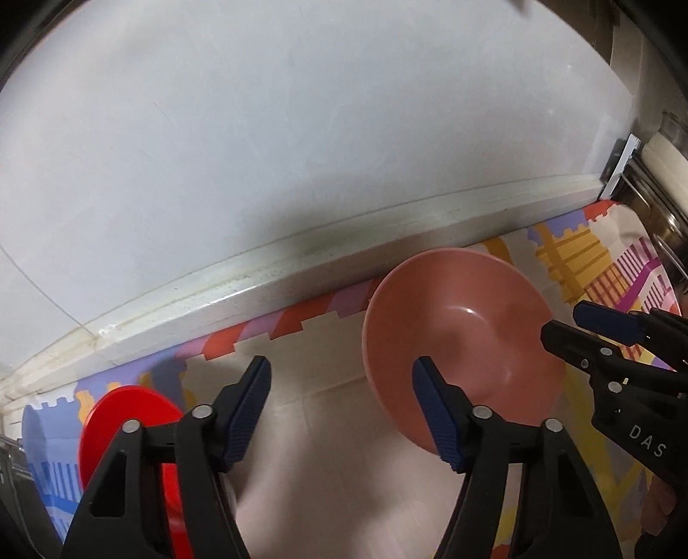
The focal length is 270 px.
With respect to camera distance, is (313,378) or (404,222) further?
(404,222)

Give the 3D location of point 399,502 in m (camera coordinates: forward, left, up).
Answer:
(0.120, -0.035, -0.127)

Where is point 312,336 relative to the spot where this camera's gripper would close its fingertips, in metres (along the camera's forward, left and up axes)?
(0.045, 0.019, 0.006)

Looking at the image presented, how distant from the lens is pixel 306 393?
0.521 ft

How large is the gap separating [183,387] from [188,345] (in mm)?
32

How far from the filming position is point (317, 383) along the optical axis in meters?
0.162

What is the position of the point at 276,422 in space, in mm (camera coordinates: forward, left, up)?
(150, 41, -83)

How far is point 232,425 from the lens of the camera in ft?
0.233

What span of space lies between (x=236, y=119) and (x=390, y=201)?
0.369 ft

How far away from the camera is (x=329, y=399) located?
15.7cm

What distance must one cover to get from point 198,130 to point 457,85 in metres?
0.143

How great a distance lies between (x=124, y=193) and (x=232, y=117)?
0.218 feet

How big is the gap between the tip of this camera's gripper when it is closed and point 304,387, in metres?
0.046

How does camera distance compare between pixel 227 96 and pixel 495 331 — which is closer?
pixel 227 96

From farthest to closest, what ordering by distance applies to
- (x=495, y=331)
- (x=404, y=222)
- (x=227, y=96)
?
(x=404, y=222), (x=495, y=331), (x=227, y=96)

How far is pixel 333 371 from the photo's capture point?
6.50 inches

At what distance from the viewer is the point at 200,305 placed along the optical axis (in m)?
0.161

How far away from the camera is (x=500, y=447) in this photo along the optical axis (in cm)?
5.6

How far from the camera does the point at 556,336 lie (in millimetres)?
102

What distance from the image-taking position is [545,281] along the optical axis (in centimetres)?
19.8

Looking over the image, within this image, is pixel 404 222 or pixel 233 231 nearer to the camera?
pixel 233 231

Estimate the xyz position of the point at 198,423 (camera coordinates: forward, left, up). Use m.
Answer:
(0.066, 0.045, -0.041)

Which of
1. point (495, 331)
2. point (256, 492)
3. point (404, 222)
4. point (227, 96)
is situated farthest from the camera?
point (404, 222)

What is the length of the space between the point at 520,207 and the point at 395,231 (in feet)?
0.474

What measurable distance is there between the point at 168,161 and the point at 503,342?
22.2 cm

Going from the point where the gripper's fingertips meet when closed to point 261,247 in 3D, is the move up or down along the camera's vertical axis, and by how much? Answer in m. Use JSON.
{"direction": "up", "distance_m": 0.064}

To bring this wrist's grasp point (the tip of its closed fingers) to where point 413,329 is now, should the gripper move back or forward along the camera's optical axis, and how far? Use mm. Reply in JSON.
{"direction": "forward", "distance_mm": 29}
